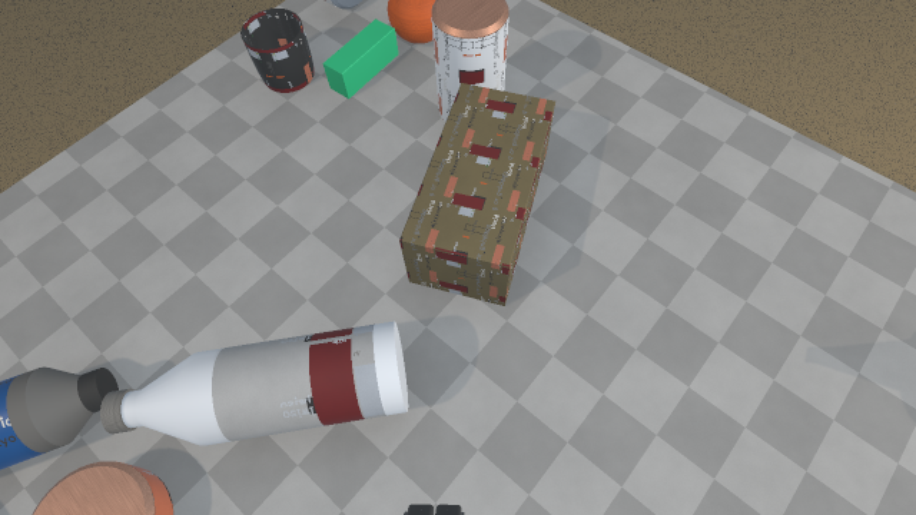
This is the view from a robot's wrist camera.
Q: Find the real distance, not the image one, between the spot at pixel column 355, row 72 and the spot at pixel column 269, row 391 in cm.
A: 34.4
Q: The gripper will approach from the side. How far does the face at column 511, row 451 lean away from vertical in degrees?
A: 90
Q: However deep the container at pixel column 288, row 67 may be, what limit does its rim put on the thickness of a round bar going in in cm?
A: 5.8
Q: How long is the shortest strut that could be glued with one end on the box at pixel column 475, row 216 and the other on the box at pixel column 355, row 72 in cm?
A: 12.8
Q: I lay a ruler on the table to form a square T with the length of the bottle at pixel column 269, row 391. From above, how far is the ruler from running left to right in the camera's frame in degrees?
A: 84
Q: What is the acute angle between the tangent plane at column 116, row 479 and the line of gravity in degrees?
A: 90
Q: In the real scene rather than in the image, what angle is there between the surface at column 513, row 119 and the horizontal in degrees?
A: 0
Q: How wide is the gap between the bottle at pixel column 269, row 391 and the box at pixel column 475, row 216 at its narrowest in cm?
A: 5.1
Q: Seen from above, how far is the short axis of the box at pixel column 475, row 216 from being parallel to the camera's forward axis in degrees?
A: 74
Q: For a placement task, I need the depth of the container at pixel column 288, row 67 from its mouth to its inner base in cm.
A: 5.2
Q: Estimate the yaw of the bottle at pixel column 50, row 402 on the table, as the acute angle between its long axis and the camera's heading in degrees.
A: 71
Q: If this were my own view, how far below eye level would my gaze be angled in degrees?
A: 62
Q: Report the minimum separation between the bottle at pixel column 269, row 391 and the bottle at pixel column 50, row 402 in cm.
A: 0.5
